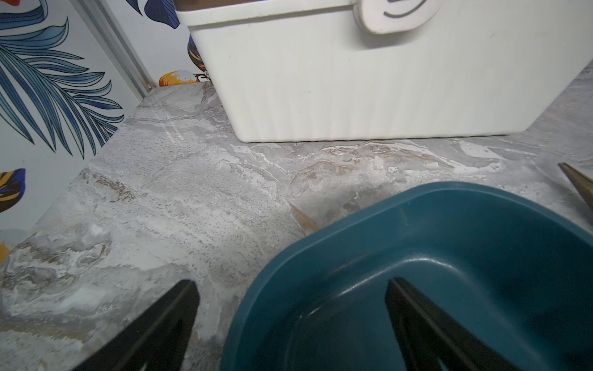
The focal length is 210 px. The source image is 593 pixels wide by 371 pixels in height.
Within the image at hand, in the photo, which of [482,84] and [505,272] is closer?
[505,272]

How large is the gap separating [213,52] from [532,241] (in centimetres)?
24.0

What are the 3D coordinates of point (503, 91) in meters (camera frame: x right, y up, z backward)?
(0.177, 0.065, -0.173)

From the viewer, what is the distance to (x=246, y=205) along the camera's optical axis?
0.199 m

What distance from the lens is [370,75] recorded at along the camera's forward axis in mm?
172

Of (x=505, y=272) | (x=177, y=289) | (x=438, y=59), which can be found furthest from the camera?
(x=438, y=59)

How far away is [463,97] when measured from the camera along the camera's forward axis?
179 millimetres

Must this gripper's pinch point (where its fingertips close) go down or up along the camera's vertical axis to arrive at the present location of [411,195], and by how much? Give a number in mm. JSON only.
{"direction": "up", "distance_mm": 40}

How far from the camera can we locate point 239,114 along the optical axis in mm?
218

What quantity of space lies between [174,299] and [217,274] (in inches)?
3.45

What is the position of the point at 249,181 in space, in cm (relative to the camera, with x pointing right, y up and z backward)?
(-4.6, -0.6, -21.8)

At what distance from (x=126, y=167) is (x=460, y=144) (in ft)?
1.275

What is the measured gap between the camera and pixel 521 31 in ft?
0.461

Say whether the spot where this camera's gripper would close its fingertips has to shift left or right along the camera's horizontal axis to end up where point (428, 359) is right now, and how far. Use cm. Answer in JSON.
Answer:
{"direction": "right", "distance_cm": 4.3}

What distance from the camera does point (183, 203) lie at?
210 millimetres

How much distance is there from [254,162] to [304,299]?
145 millimetres

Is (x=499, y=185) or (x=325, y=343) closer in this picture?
(x=325, y=343)

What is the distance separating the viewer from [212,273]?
16.2 centimetres

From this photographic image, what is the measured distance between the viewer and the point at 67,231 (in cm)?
20.7

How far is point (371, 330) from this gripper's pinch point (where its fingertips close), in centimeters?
6.9

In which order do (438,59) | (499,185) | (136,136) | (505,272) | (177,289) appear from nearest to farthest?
(177,289) < (505,272) < (438,59) < (499,185) < (136,136)

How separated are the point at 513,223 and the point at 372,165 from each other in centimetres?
11.2

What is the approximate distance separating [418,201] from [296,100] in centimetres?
13.2

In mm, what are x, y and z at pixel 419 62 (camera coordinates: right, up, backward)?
(99, 82, -161)

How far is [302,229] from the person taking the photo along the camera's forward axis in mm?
177

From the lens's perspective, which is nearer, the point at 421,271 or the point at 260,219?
the point at 421,271

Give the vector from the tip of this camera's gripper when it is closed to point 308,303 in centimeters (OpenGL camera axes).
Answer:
(1.0, -2.7, -3.9)
